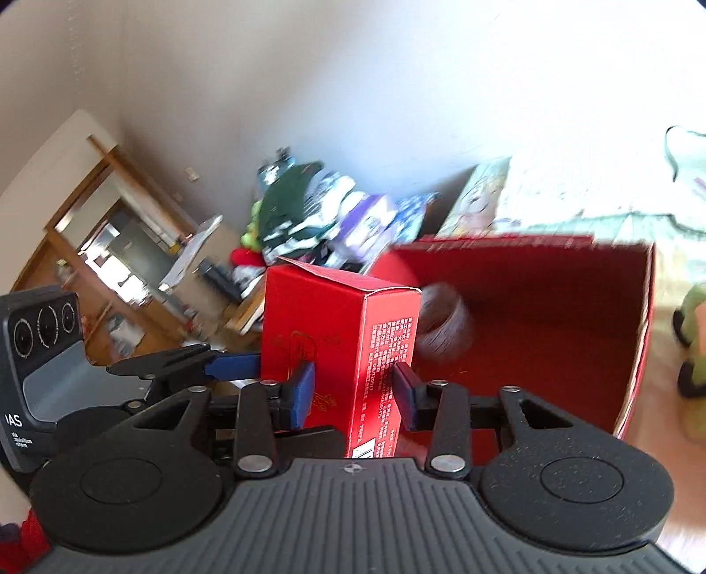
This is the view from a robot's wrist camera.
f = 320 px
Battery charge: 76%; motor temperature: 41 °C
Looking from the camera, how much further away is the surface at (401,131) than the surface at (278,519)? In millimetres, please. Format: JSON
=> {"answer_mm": 661}
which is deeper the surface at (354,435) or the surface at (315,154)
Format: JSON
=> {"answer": "surface at (315,154)"}
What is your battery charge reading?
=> 76%
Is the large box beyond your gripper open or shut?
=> The large box is open.
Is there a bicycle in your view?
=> No, there is no bicycle in view.
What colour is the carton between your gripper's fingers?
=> The carton is red.
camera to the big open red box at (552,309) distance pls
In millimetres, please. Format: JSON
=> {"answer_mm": 270}
